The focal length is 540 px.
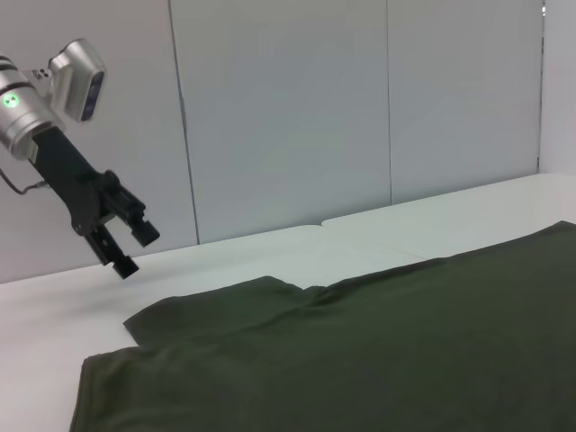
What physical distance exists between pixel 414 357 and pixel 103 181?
0.354 m

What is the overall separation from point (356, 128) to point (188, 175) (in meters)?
0.317

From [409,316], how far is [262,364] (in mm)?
157

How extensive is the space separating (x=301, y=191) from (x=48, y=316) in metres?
0.461

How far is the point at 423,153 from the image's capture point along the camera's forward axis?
3.444ft

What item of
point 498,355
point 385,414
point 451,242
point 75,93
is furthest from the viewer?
point 451,242

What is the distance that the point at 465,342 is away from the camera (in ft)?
1.522

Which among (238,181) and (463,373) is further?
(238,181)

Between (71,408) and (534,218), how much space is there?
71.7cm

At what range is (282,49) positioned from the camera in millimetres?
861

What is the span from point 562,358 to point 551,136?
34.26 inches

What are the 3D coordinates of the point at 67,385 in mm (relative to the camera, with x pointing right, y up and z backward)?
(-186, -138, -452)

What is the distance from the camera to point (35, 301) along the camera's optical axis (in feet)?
2.124

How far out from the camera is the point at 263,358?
0.455 m

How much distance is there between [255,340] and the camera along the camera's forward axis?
1.603ft

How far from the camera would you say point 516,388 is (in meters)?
0.387

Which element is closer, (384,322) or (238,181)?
(384,322)

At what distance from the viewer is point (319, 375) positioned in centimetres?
42.0

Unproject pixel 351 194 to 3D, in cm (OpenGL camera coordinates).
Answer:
(10.5, 4.1, -98.6)

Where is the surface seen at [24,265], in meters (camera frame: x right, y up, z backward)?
(-0.356, -0.063, -0.731)

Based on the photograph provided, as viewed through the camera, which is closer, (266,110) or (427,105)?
(266,110)

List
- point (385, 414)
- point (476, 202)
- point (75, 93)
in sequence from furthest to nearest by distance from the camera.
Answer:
point (476, 202), point (75, 93), point (385, 414)

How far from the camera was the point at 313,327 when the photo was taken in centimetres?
50.8
